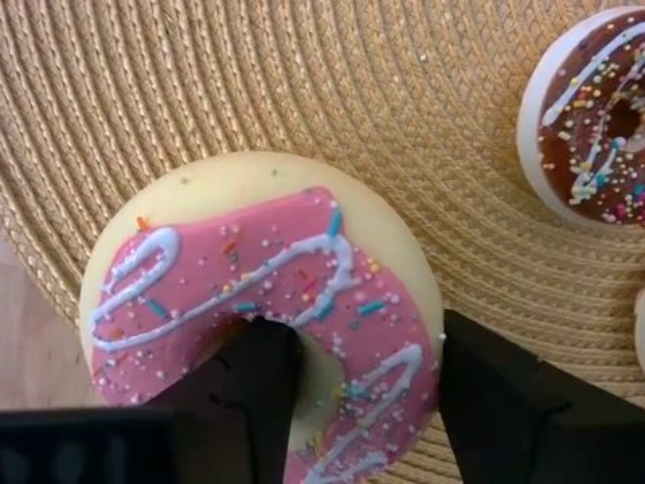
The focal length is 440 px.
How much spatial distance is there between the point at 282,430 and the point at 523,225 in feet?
0.266

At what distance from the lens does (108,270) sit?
0.285 ft

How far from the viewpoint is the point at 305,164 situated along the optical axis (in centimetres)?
8.8

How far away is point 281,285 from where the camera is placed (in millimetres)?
81

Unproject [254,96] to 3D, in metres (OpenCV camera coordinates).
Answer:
(-0.017, -0.036, 0.109)

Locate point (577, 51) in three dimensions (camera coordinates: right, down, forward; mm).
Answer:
(54, -40, 91)

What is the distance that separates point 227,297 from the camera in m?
0.082

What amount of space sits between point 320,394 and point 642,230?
0.098m

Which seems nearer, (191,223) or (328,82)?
(191,223)

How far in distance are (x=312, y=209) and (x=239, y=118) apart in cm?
4.4

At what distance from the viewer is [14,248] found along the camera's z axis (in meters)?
0.117

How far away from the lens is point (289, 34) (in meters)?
0.106

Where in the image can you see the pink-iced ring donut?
(268, 252)

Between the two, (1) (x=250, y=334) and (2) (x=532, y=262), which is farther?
(2) (x=532, y=262)

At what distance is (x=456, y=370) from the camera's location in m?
0.084

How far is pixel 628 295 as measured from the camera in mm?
119

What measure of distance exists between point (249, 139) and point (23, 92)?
57 mm

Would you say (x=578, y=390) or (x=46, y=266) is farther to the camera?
(x=46, y=266)
